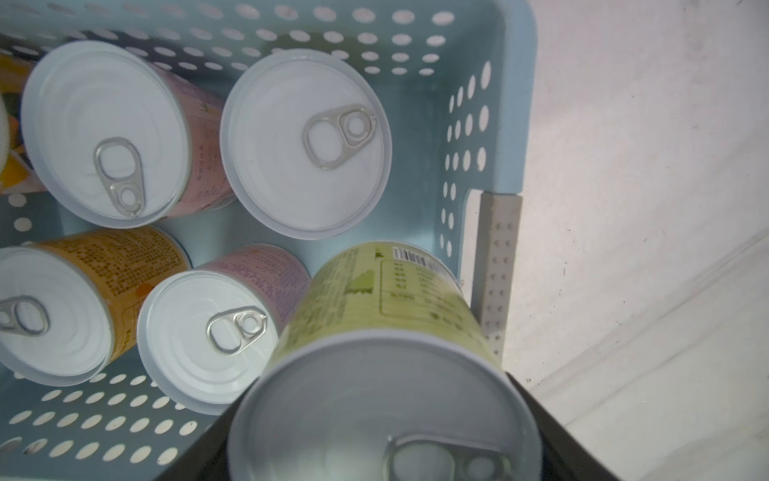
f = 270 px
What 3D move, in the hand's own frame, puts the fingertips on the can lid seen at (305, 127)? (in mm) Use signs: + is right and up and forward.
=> (-34, +74, +64)
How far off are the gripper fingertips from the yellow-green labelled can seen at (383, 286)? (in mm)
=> 42
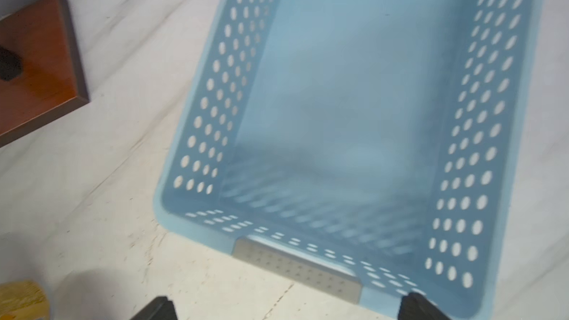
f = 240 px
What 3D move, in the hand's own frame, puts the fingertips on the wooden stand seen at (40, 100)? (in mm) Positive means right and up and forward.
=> (-287, +30, +221)
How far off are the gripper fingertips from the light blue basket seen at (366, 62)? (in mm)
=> 233
